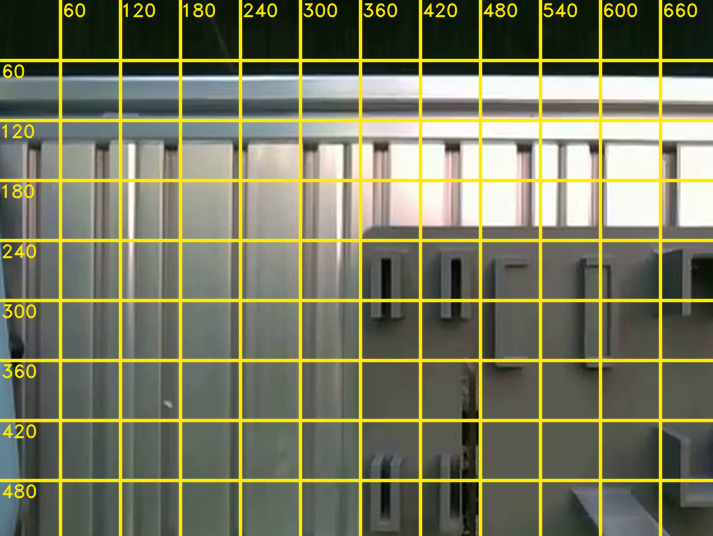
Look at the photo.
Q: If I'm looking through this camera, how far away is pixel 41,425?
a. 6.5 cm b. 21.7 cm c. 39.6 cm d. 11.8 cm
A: c
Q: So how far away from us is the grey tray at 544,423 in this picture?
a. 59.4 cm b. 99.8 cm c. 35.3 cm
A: c
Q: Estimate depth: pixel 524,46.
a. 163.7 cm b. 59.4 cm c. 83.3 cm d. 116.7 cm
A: d
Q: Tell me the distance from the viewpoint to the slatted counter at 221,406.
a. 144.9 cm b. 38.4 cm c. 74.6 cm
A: b
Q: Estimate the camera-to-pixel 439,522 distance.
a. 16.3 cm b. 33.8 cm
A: b
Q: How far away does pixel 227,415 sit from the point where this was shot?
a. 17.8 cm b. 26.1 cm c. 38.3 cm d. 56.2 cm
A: c
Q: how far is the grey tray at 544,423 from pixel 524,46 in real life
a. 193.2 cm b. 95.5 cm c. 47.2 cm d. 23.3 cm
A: b
